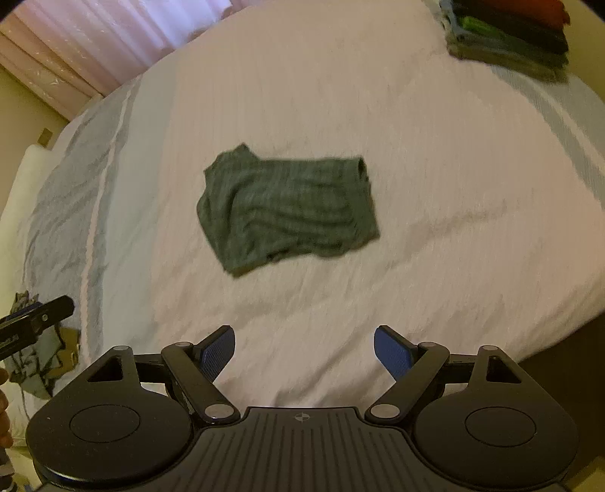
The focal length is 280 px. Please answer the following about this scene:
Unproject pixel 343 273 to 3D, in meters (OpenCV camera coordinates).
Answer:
(0.064, 0.018, 0.414)

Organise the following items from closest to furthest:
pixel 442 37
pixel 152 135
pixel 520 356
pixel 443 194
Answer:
pixel 520 356 → pixel 443 194 → pixel 442 37 → pixel 152 135

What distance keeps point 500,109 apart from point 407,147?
23.7 cm

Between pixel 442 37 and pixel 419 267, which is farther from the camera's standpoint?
pixel 442 37

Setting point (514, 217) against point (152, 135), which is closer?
point (514, 217)

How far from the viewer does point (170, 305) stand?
0.509 metres

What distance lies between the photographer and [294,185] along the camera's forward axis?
43.1 cm

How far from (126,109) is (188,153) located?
52.8 centimetres

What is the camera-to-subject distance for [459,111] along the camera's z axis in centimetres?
42.1

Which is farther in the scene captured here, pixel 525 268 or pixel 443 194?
pixel 443 194

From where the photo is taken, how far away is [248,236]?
46.1 cm

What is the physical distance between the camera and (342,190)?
402mm

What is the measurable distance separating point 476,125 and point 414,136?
13.0cm

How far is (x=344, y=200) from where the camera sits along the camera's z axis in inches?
15.75

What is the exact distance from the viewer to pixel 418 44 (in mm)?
496

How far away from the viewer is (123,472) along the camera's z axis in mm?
33

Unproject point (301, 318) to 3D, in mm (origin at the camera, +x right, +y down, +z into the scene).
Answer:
(3, 85, 418)

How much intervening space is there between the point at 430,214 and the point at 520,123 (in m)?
0.298

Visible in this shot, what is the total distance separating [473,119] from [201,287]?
23.39 inches

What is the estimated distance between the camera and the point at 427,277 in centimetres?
37.1

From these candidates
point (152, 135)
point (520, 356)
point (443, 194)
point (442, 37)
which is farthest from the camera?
point (152, 135)

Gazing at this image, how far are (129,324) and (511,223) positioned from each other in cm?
74.3

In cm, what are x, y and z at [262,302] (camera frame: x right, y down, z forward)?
(-5.8, 6.6, 44.5)
